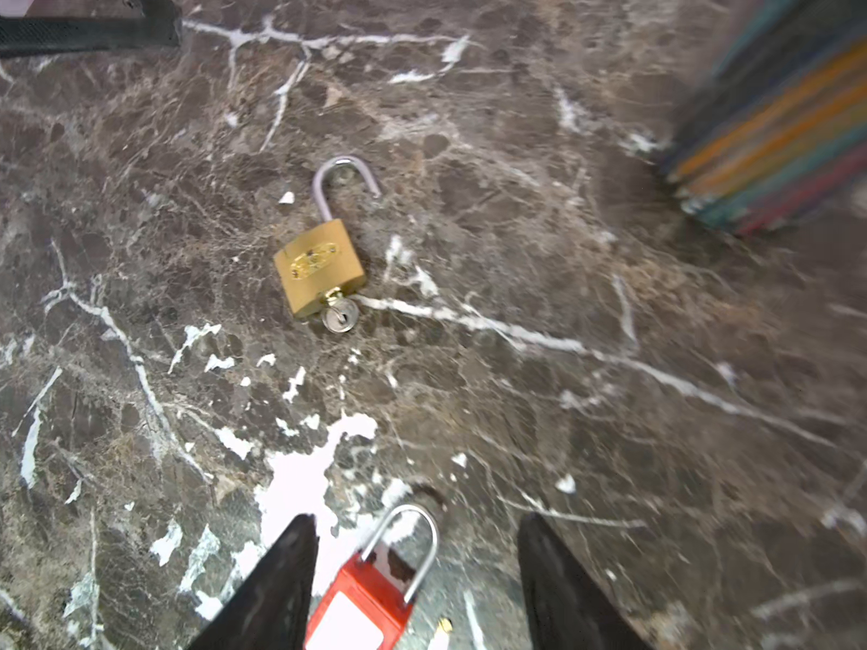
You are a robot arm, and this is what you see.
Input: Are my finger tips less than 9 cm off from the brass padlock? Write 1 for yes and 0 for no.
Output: 0
